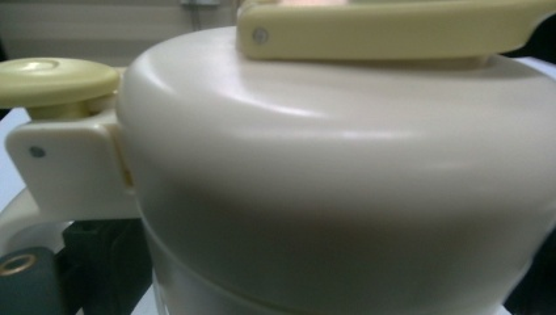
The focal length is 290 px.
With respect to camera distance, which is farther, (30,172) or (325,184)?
(30,172)

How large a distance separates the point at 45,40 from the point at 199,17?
0.621 m

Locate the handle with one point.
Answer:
[395,29]

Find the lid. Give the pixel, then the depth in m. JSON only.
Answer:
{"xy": [341, 172], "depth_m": 0.041}

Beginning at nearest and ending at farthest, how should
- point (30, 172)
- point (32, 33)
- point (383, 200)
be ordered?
1. point (383, 200)
2. point (30, 172)
3. point (32, 33)

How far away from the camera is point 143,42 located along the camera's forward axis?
4.151ft

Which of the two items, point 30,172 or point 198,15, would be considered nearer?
point 30,172

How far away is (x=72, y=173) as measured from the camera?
2.44 inches

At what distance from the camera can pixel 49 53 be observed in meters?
1.158

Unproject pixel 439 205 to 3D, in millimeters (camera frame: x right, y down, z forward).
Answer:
(23, 7, 41)

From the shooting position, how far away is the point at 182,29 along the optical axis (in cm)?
129.6

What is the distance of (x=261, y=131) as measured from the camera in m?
0.044

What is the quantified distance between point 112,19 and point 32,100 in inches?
55.28

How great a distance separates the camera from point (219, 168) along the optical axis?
0.144ft

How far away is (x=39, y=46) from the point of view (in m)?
1.133

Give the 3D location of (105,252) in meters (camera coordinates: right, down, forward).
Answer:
(-0.037, 0.020, 0.061)

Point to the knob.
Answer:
(57,79)

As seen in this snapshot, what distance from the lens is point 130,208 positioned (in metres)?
0.066

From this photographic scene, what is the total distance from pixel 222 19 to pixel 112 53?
0.516 m
